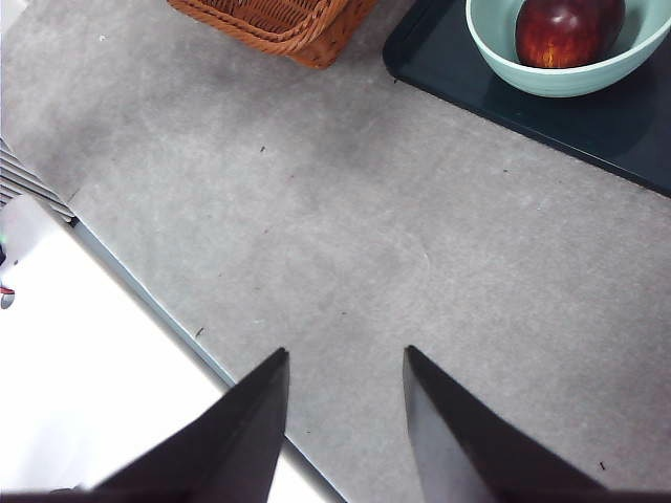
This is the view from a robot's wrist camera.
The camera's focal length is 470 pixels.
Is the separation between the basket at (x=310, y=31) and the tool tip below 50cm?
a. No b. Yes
b.
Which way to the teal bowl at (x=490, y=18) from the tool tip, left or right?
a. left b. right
b.
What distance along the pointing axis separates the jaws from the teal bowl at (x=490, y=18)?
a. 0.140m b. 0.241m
b.
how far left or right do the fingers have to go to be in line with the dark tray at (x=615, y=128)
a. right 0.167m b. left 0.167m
a.
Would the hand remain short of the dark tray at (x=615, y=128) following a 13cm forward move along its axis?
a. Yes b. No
a.
